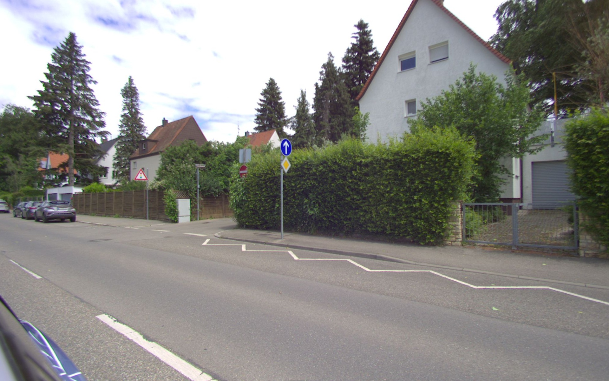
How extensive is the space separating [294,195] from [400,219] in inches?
167

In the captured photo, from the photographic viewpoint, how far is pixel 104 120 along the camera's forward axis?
1951 inches

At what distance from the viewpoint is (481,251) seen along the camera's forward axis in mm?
8258

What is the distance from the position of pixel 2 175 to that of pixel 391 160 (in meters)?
100

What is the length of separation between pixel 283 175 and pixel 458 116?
7068 mm

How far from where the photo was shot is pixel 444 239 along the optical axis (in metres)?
8.87

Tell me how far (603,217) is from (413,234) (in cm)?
413

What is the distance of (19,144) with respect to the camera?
259 feet

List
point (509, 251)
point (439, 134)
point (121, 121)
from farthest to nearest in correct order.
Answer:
point (121, 121)
point (439, 134)
point (509, 251)

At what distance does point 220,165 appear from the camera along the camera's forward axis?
21.6 m

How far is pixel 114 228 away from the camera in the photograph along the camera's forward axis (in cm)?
1852

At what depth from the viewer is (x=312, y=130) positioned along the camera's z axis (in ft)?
101

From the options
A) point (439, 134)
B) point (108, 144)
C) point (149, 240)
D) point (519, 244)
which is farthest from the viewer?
point (108, 144)

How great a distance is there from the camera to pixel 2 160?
76.2 metres

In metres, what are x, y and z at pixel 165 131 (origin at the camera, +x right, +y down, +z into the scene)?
(-18.42, -7.63, 43.27)

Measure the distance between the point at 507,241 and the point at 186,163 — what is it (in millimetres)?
17575

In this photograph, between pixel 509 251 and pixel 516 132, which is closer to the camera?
pixel 509 251

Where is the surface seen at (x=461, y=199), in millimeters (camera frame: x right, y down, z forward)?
(4647, 295, 9095)

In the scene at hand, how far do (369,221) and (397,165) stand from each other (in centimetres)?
195

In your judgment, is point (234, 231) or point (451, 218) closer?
point (451, 218)

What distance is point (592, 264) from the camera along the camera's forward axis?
6.71 m

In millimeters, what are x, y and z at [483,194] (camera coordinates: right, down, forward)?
(7143, 200, 12275)

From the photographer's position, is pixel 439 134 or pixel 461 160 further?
pixel 439 134
